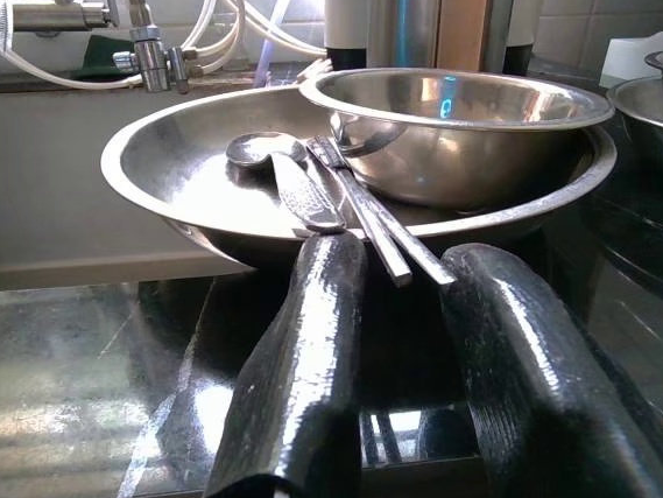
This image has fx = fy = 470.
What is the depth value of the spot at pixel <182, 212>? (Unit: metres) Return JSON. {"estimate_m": 0.136}
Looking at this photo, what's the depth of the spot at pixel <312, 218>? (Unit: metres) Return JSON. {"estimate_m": 0.133}
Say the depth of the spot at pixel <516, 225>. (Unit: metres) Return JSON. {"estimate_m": 0.141}
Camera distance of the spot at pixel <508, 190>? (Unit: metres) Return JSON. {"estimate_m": 0.185}
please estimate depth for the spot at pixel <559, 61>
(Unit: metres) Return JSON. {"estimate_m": 0.620}
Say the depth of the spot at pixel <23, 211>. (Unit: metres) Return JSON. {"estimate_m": 0.561}
